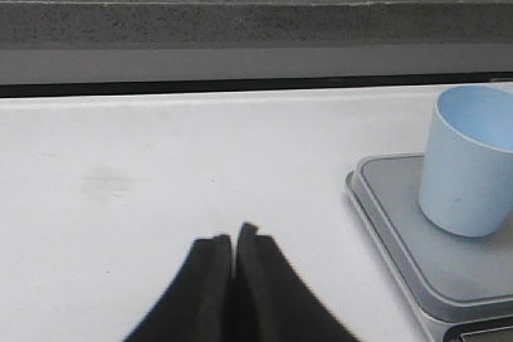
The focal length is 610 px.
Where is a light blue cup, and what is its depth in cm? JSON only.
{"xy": [473, 177], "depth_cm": 38.1}
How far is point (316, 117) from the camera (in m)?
0.59
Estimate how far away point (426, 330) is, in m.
0.38
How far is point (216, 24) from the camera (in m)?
0.56
